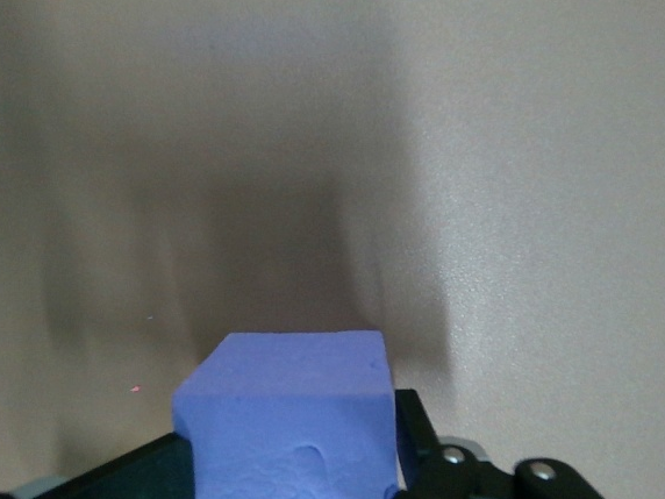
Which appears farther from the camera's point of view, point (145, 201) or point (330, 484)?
point (145, 201)

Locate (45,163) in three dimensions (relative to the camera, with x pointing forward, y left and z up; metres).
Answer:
(0.172, 0.112, 0.034)

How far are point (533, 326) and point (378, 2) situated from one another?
0.128 metres

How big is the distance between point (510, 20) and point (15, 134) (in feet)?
0.622

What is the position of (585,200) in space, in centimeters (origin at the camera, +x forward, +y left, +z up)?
(15.9, -8.9, 1.7)

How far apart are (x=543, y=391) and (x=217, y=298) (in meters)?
0.126

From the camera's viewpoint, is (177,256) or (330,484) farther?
(177,256)

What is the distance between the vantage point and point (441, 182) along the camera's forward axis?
162 millimetres

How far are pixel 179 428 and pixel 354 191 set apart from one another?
0.096 meters

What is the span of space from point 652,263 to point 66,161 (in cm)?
22.0

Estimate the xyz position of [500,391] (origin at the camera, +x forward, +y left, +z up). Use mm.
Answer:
(168, -62, -53)

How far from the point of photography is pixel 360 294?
168 mm

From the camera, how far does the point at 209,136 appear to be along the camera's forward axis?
16.6 centimetres

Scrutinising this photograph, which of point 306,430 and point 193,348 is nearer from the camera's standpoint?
point 306,430

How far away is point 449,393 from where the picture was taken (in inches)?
6.67

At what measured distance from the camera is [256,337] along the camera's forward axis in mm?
168

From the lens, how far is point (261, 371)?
0.138m

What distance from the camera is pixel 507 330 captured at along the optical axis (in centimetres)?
16.6

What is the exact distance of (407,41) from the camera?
0.158 meters

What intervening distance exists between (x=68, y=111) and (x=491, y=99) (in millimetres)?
158

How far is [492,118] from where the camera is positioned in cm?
15.9
